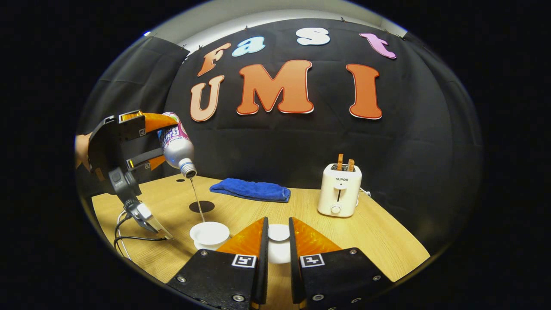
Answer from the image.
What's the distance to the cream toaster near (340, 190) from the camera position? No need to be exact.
around 344 millimeters

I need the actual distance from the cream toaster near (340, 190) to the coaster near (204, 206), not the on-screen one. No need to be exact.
around 456 millimeters

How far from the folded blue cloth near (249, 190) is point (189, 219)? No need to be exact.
around 293 millimeters

